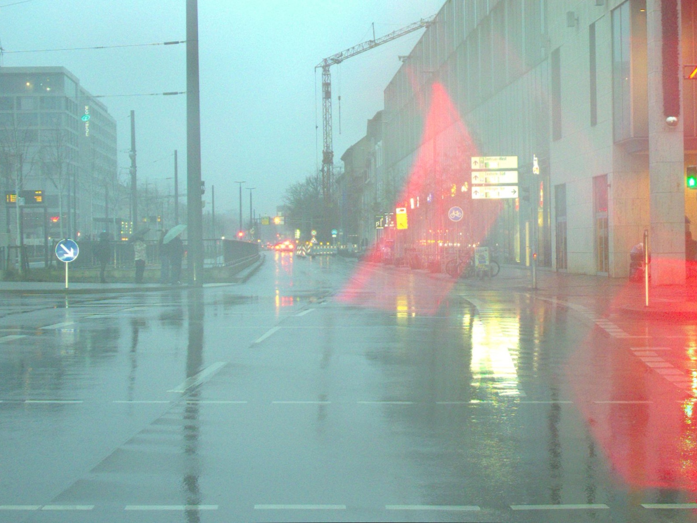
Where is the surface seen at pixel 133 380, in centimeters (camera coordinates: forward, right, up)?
(3956, -567, -311)

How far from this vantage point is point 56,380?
129 ft

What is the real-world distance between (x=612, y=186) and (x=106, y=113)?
23.3 m

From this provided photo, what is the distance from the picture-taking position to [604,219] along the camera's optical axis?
54258 millimetres

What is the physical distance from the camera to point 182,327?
44455 millimetres

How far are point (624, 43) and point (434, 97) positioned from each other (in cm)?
865

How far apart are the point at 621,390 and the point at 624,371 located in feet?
2.09

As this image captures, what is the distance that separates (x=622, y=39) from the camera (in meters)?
50.8

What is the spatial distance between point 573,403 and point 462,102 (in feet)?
39.6

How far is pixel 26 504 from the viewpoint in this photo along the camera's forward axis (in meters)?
7.96

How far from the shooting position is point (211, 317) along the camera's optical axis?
4577 cm

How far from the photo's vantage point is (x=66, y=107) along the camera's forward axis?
3922 centimetres

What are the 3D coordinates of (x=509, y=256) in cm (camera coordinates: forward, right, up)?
(5669, 612, 17)

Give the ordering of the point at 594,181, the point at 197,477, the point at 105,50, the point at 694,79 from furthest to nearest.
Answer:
the point at 594,181
the point at 694,79
the point at 105,50
the point at 197,477

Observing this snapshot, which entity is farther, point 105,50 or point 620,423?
point 620,423

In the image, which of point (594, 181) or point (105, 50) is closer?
point (105, 50)

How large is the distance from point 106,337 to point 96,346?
373mm

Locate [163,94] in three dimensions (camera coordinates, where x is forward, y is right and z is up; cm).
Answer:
(3947, -488, 438)

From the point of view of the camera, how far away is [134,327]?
39601 mm

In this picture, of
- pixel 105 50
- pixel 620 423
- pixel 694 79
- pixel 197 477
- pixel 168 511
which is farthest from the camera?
pixel 620 423

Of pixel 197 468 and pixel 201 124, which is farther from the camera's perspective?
pixel 201 124

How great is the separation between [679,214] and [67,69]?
1862 centimetres

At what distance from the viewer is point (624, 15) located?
166 ft
